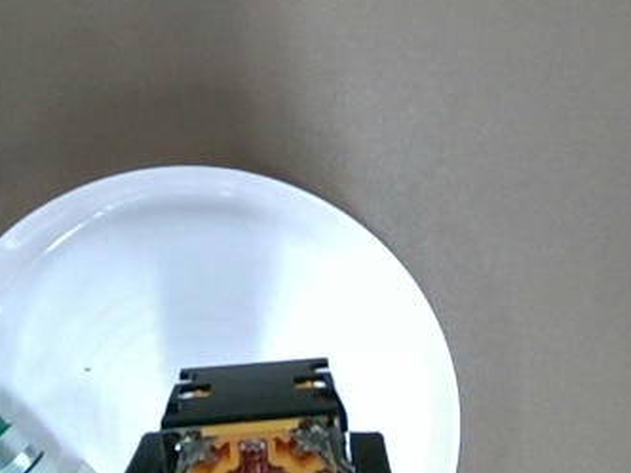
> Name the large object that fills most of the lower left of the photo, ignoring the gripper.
It is a round white plate.
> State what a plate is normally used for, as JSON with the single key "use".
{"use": "holding or serving food"}
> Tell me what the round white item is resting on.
It is resting on a plain grey-brown surface.
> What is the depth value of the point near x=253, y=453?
about 5.5 inches
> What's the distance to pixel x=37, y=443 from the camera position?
about 10.1 inches
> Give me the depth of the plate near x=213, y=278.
about 10.2 inches
